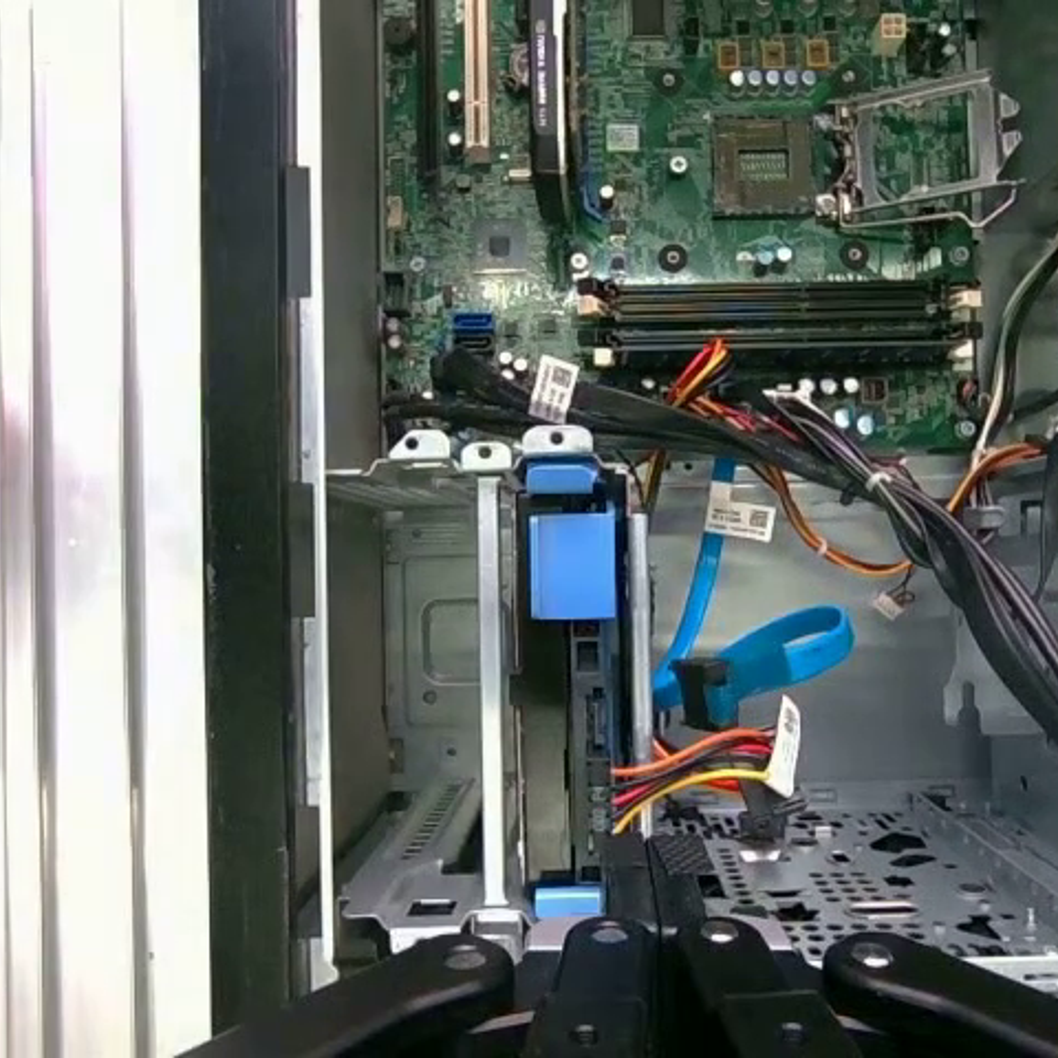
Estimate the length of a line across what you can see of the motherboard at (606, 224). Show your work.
True span ~ 23.9 cm
Endpoints: (384, 224), (968, 224)
Span in the image = 968 - 384 = 584 px
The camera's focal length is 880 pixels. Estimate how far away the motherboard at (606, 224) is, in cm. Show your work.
Distance from the camera = focal length * true span / span in the image = 880 * 23.9 / 584 = 36.0 cm
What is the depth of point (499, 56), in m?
0.360
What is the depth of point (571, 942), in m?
0.116
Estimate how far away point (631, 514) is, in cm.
22.9
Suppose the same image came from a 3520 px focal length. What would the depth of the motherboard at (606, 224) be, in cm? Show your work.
Distance from the camera = focal length * true span / span in the image = 3520 * 23.9 / 584 = 144.1 cm
